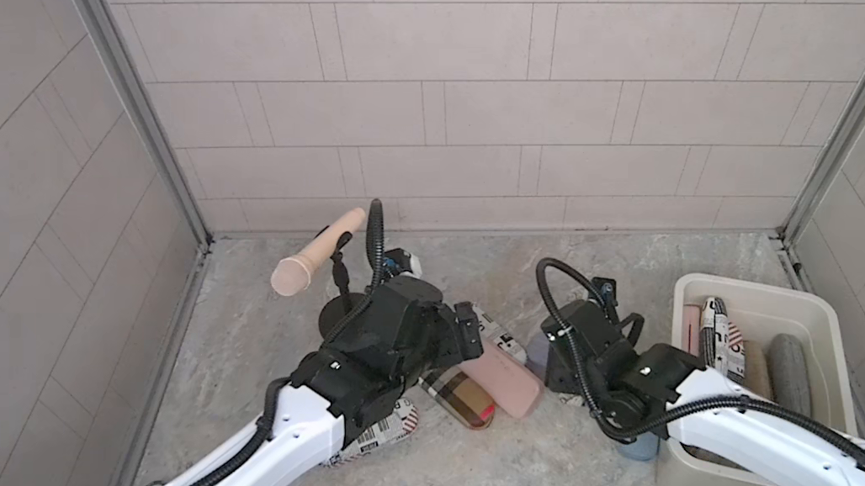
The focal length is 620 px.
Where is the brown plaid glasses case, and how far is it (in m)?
(451, 385), 0.964 m
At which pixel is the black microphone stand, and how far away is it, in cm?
(341, 274), 98.6 cm
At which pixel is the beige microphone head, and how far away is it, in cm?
(292, 274), 82.4 cm
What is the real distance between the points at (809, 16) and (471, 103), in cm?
52.7
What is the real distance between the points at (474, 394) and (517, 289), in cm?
25.1
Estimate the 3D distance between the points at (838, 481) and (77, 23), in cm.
108.3
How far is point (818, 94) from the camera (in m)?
1.03
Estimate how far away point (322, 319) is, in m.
1.08
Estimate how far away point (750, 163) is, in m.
1.14
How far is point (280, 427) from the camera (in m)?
0.51
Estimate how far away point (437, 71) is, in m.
1.00
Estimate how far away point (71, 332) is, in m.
0.87
